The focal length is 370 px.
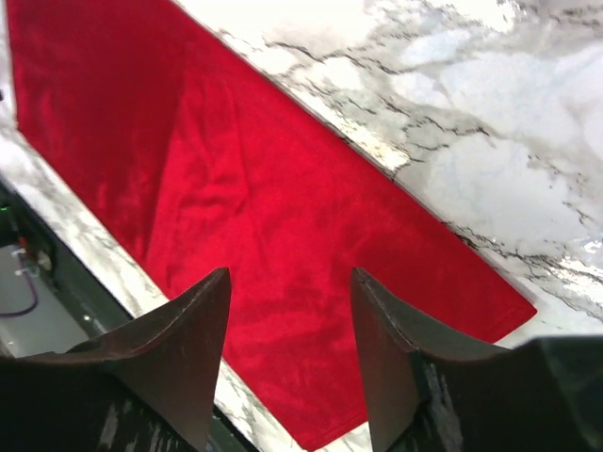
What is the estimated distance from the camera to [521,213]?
15.7cm

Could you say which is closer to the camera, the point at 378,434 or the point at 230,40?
the point at 378,434

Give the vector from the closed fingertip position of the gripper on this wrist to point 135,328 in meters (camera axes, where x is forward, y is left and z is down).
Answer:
(-0.062, 0.034, 0.004)

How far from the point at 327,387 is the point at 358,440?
0.047 metres

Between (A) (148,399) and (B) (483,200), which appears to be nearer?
(A) (148,399)

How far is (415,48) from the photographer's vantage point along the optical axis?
159 mm

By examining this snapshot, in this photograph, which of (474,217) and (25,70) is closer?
(474,217)

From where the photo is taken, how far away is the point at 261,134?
0.222 m

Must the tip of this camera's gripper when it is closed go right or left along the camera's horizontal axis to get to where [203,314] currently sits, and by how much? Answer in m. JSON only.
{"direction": "left", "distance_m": 0.023}

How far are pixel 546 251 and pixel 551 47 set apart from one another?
8.1 cm

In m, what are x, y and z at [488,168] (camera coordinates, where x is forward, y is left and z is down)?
(0.159, -0.080, -0.026)

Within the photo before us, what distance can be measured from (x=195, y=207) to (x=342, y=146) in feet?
0.454

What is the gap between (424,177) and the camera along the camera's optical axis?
176 mm

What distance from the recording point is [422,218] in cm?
18.3

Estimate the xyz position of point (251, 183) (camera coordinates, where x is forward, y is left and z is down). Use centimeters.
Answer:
(24.1, 3.5, -2.9)

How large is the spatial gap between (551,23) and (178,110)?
0.217m

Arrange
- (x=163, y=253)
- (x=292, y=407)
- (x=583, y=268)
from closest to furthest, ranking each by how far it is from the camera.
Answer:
1. (x=583, y=268)
2. (x=292, y=407)
3. (x=163, y=253)

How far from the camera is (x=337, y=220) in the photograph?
0.694 feet

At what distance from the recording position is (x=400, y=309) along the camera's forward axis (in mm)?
98

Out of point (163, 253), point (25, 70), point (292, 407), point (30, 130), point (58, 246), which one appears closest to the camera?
point (292, 407)

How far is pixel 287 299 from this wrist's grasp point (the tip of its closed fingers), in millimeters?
113

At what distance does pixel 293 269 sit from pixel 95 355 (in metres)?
0.183

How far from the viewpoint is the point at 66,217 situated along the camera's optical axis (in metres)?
0.436

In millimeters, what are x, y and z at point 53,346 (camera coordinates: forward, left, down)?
(656, 451, 212)

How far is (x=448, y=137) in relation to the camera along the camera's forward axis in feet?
0.536

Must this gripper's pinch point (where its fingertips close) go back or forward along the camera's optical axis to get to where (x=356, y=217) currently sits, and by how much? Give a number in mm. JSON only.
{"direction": "forward", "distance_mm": 55}

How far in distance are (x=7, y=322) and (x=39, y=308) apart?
10.75 inches
